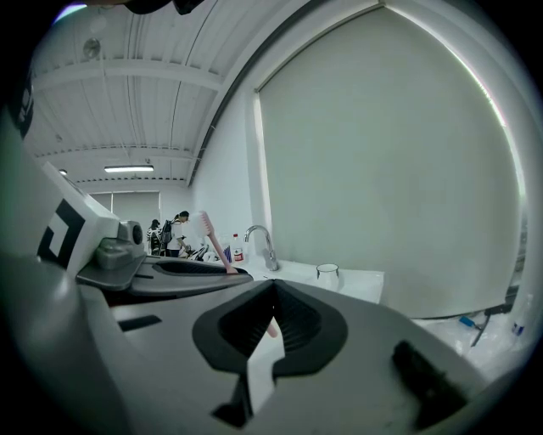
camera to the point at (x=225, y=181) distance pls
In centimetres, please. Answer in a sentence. The camera is separated from the point at (x=225, y=181) by 133.0 cm.
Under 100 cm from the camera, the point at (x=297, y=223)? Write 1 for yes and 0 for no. 1
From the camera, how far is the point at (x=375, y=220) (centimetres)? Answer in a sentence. The camera depth at the point at (x=375, y=220) is 49.8 cm.
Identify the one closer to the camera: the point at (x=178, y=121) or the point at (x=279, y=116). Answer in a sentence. When the point at (x=178, y=121) and the point at (x=279, y=116) are compared by distance to the camera, the closer is the point at (x=279, y=116).
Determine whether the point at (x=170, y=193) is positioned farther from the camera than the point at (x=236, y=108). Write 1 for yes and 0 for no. 1
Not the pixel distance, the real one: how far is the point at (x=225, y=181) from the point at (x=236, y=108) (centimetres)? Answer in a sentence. The point at (x=236, y=108) lies at a distance from the point at (x=225, y=181) of about 86.2 cm.
